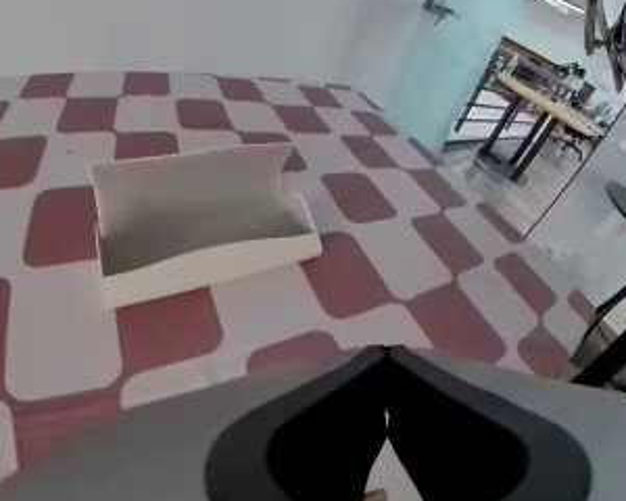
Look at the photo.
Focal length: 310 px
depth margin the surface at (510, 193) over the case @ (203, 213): 201.6cm
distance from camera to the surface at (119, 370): 17.9cm
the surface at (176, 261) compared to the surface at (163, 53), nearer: the surface at (176, 261)
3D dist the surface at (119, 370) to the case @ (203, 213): 13.1cm
